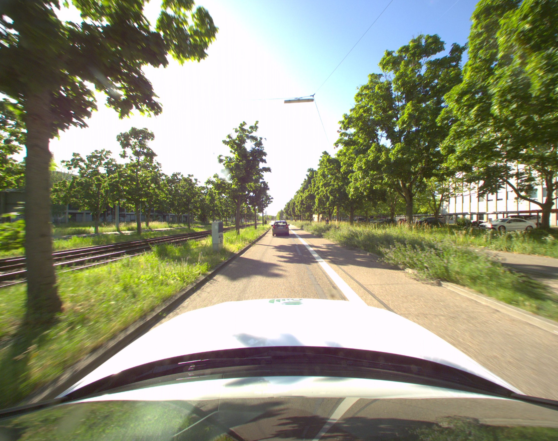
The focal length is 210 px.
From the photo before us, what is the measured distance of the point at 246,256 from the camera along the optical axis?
8892 mm

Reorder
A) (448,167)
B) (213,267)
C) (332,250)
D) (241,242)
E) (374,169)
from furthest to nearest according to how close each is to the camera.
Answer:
(448,167) > (374,169) > (241,242) > (332,250) > (213,267)

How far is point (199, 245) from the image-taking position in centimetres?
1241

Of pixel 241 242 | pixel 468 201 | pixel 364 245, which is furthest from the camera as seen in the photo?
pixel 468 201

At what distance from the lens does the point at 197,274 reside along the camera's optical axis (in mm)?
5382

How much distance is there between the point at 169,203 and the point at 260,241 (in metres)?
46.7

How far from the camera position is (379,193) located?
26635mm

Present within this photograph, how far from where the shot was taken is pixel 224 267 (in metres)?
6.98

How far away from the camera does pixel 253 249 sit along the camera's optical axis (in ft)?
36.8

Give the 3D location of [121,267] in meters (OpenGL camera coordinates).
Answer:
(-5.09, -1.49, -6.57)

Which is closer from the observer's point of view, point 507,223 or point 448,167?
point 448,167

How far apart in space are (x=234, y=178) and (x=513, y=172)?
14.7 metres

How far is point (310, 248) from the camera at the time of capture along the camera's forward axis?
36.4 ft

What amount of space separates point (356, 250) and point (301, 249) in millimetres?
2721

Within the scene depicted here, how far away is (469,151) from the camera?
7.28 metres

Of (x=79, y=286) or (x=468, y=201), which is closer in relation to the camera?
(x=79, y=286)

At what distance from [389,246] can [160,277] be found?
635 centimetres

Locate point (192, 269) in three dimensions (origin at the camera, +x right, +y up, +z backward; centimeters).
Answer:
(-236, -130, -545)

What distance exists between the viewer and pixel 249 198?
80.1ft

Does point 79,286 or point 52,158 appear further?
point 79,286

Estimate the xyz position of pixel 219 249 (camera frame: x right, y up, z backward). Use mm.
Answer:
(-2920, -1350, -9560)

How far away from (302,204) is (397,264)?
147 ft

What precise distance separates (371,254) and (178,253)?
782cm
